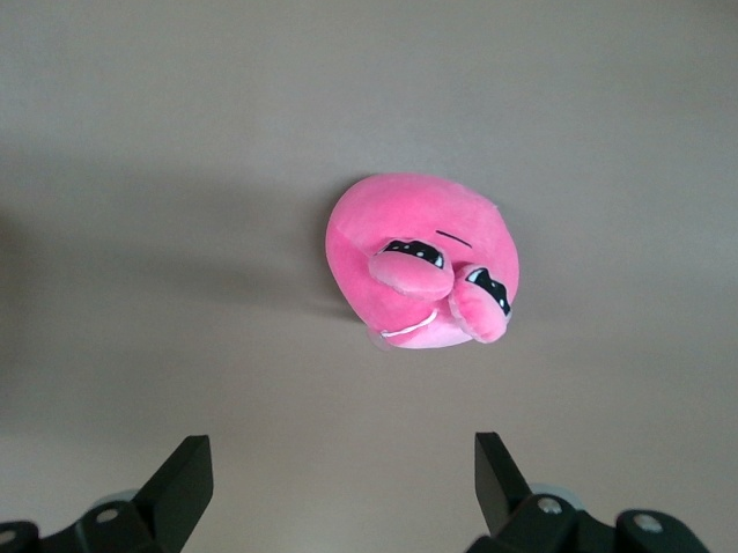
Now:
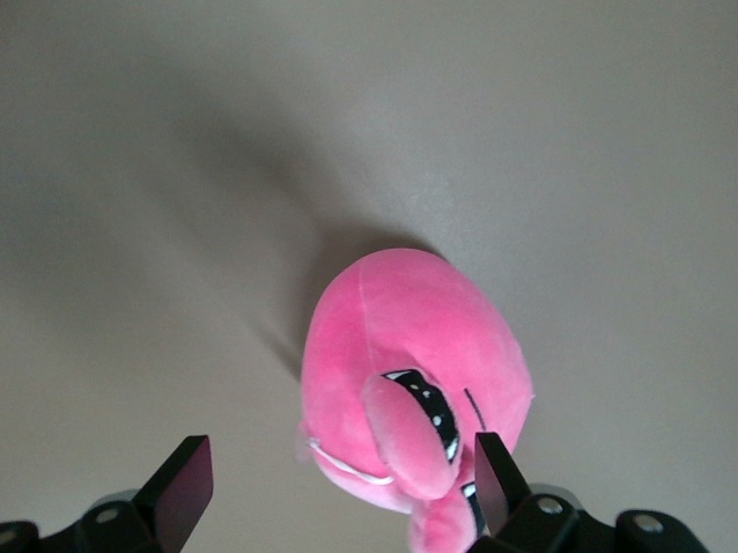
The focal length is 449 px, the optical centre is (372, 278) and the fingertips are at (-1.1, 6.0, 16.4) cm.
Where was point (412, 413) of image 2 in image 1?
[398, 258]
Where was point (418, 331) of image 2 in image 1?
[383, 222]
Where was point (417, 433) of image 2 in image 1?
[405, 264]
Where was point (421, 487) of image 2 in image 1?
[429, 288]
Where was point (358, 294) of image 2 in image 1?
[339, 232]
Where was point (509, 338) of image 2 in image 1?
[447, 184]
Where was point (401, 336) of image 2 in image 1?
[376, 231]
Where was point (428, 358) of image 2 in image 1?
[400, 231]
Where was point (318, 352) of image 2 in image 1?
[345, 282]
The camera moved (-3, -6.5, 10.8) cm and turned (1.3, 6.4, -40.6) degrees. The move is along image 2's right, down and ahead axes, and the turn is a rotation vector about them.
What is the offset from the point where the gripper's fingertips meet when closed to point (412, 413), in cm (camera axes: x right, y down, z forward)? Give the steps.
Match in image 1: (398, 258)
Lens distortion: small
With the camera's turn undone = (398, 258) rotated by (-1.3, -6.4, 40.6) degrees = (355, 272)
Parallax in y = 272 - 413 = -141 px
Pixels from centre = 272 - 278 = -6 px
Depth = (focal length × move down - pixels from centre × move ahead) / parallax = (449 × (-6.5) - (-6) × 10.8) / (-141) = (-2918.5 - (-64.8)) / (-141) = -2853.7 / (-141) = 20.2 cm
Right of the camera = (x - centre x) × depth / focal length = (412 - 372) × 20.2 / 449 = 1.8 cm
Down from the camera = (y - centre y) × depth / focal length = (413 - 278) × 20.2 / 449 = 6.1 cm
From the fingertips = (right, down, depth) - fingertips = (1.8, 6.1, 20.2) - (-1.1, 6.0, 16.4) = (2.9, 0.1, 3.8) cm
Is that point where the fingertips would close? no
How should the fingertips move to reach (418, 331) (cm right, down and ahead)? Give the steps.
Match in image 1: (383, 222)
Lens distortion: small
With the camera's turn undone = (383, 222) rotated by (-1.3, -6.4, 40.6) degrees = (367, 235)
Parallax in y = 235 - 331 = -96 px
Pixels from centre = 235 - 278 = -43 px
Depth = (focal length × move down - pixels from centre × move ahead) / parallax = (449 × (-6.5) - (-43) × 10.8) / (-96) = (-2918.5 - (-464.4)) / (-96) = -2454.1 / (-96) = 25.6 cm
Right of the camera = (x - centre x) × depth / focal length = (418 - 372) × 25.6 / 449 = 2.6 cm
Down from the camera = (y - centre y) × depth / focal length = (331 - 278) × 25.6 / 449 = 3.0 cm
From the fingertips = (right, down, depth) - fingertips = (2.6, 3.0, 25.6) - (-1.1, 6.0, 16.4) = (3.7, -3.0, 9.2) cm
Is that point where the fingertips would close? no
